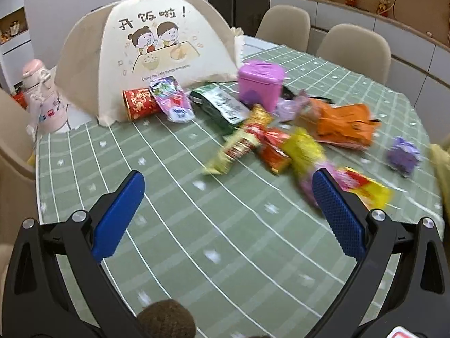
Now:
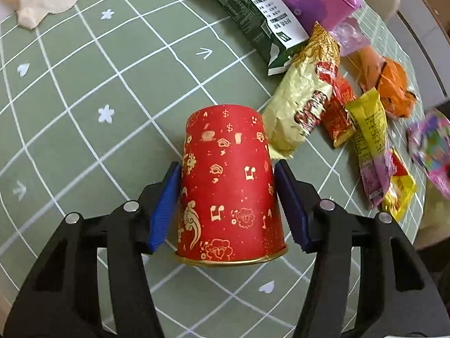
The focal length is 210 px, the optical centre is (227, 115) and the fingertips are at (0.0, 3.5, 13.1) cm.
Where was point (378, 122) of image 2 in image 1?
[304, 147]
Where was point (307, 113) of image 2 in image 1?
[233, 150]
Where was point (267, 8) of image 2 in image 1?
[227, 106]
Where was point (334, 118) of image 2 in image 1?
[268, 155]
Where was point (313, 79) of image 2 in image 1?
[242, 134]
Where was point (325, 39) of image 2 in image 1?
[254, 111]
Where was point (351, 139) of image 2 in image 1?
[290, 166]
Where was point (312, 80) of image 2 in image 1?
[241, 134]
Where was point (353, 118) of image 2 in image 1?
[285, 151]
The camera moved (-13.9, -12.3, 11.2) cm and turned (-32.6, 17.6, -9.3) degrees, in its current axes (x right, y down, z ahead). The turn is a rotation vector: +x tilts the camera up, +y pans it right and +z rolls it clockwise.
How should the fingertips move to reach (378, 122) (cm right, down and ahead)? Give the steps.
Match in image 1: (304, 147)
Lens distortion: too large to triangulate
Depth ≈ 18.4 cm
Right of the camera ≈ 16.4 cm
Down from the camera ≈ 0.7 cm
From the fingertips = (right, down, depth) - fingertips = (16.4, 0.7, 18.4) - (0.0, 3.5, 13.1) = (16.4, -2.8, 5.3) cm
Would closing now pinch that exact spot? no
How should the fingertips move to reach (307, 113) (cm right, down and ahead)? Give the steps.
Match in image 1: (233, 150)
Lens distortion: small
Without the rotation = (233, 150) rotated by (32.6, -17.6, 9.3) degrees = (168, 18)
Parallax in x = 168 - 307 = -139 px
Pixels from centre = 168 - 227 = -59 px
Depth = (focal length × move right - pixels from centre × move ahead) / parallax = (210 × (-13.9) - (-59) × 11.2) / (-139) = (-2919 - (-660.8)) / (-139) = -2258.2 / (-139) = 16.2 cm
Right of the camera ≈ 6.5 cm
Down from the camera ≈ -0.2 cm
From the fingertips = (right, down, depth) - fingertips = (6.5, -0.2, 16.2) - (0.0, 3.5, 13.1) = (6.5, -3.7, 3.1) cm
Would closing now pinch that exact spot? no
